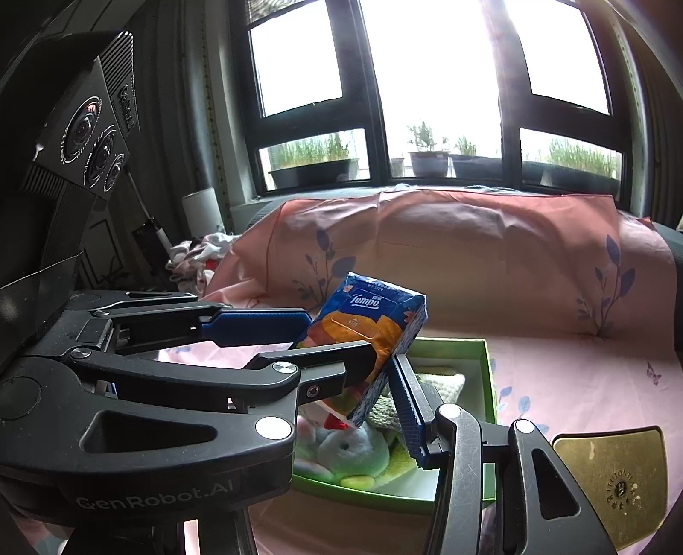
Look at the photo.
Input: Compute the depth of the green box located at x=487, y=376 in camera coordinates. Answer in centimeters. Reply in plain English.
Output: 25 centimeters, roughly.
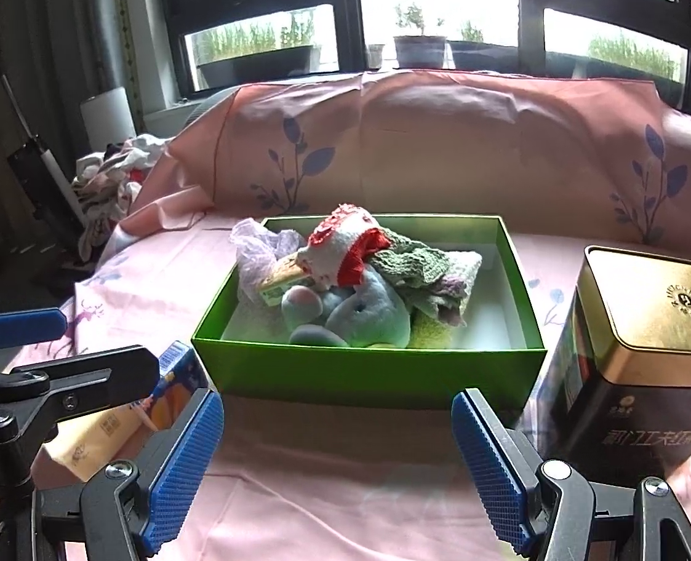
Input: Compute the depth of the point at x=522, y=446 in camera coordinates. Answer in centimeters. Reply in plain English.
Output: 8 centimeters, roughly.
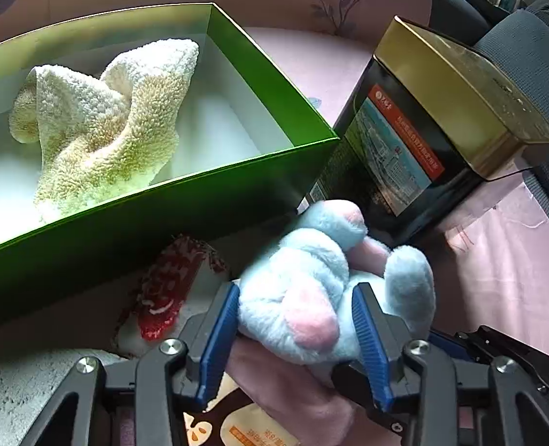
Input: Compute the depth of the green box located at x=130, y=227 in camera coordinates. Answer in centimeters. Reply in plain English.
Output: 12 centimeters, roughly.
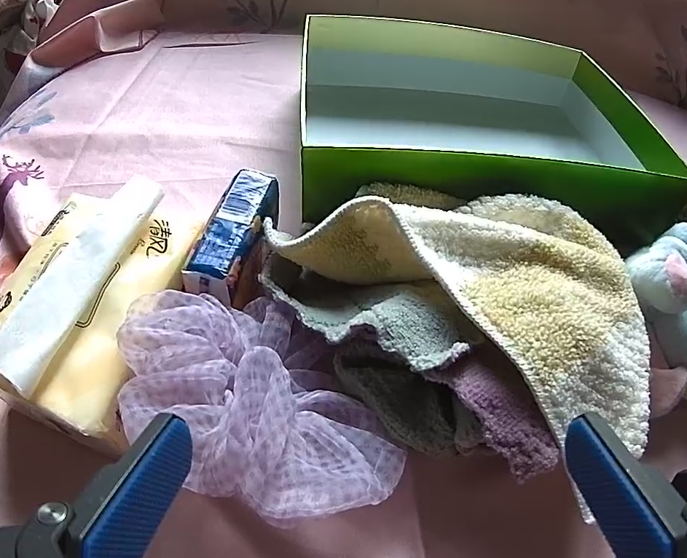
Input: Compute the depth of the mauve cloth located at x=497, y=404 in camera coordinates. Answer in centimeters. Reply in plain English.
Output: 15 centimeters, roughly.
